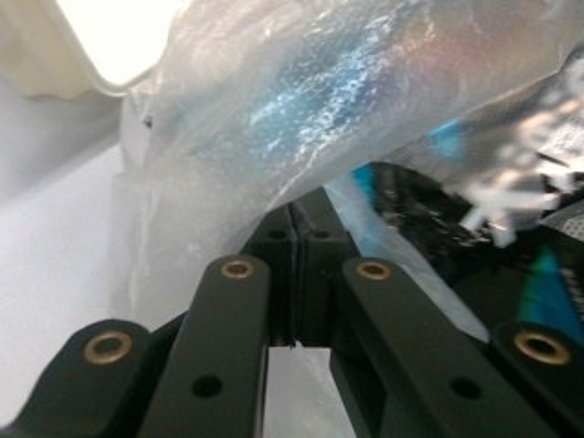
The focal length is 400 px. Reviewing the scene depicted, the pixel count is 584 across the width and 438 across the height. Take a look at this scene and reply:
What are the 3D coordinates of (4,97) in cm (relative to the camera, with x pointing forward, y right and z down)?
(19.1, -14.9, -6.3)

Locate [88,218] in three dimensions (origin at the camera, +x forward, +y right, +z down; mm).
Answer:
(175, -94, 0)

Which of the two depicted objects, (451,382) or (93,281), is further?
(93,281)

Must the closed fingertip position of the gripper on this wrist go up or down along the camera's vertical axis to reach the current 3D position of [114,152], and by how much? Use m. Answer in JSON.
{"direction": "up", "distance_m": 0.035}

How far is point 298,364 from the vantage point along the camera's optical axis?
163 mm

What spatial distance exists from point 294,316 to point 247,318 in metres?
0.03

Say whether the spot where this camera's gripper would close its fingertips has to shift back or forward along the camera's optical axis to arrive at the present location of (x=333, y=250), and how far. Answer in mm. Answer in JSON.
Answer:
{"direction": "back", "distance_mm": 27}

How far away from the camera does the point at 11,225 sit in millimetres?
167

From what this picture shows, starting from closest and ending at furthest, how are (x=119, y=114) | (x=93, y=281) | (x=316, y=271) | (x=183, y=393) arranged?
(x=183, y=393) < (x=316, y=271) < (x=93, y=281) < (x=119, y=114)

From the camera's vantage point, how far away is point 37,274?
16.1 cm

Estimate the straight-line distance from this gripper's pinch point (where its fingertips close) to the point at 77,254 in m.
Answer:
0.11

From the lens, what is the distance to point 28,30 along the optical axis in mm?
143

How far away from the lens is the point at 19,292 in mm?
157

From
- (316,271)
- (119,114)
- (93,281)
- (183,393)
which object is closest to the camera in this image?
(183,393)

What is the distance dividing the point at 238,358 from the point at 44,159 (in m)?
0.18

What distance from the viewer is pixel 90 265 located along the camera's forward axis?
0.548 feet

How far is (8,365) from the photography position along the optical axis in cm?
14.6

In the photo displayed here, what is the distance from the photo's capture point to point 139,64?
18.1 cm

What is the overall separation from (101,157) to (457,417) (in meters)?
0.19

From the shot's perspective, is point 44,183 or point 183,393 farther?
point 44,183

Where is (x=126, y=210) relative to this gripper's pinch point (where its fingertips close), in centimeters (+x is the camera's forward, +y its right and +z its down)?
(6.7, -7.7, -0.6)

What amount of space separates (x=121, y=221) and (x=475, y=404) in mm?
164

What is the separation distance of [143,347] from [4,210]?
6.16 inches

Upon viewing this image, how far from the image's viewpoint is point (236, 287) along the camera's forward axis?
0.238 feet

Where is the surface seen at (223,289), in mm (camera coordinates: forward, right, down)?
(71, -13, 13)

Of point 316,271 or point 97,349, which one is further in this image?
point 316,271
